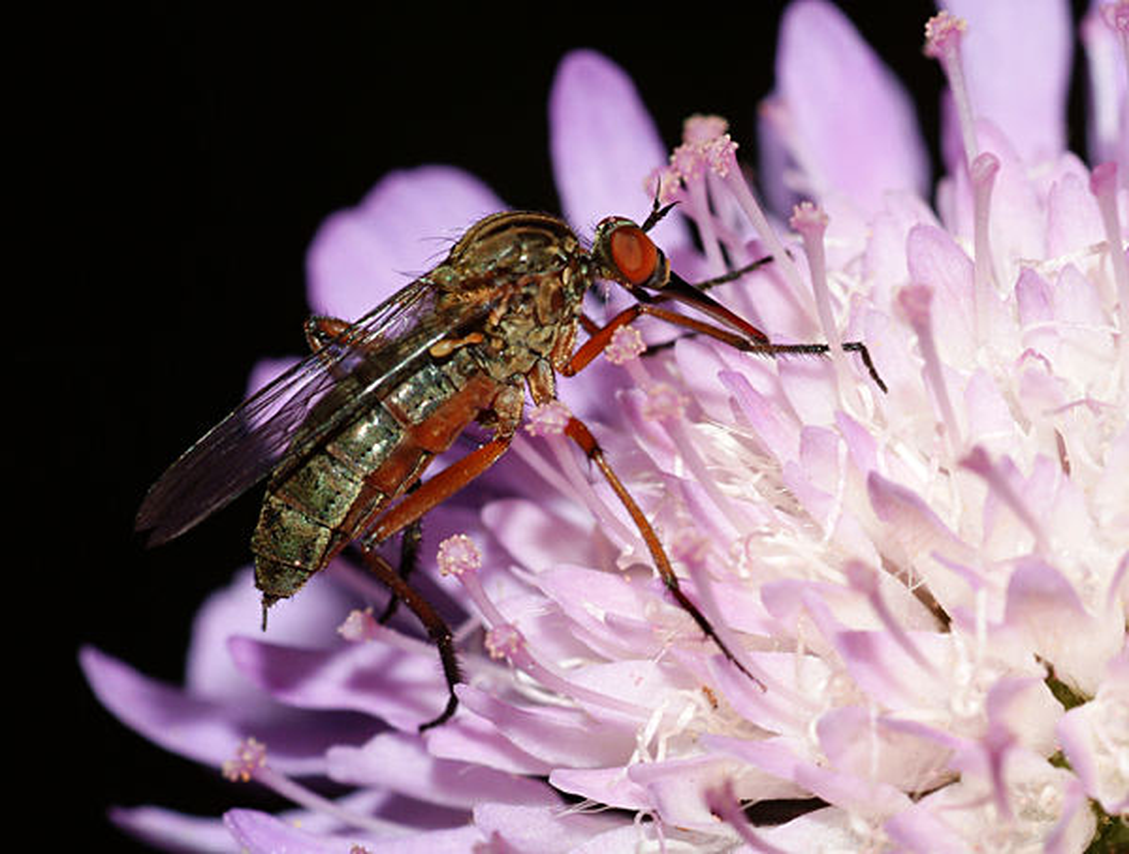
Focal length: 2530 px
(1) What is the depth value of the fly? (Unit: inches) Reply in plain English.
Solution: The camera sees the fly at a depth of 1.7 inches.
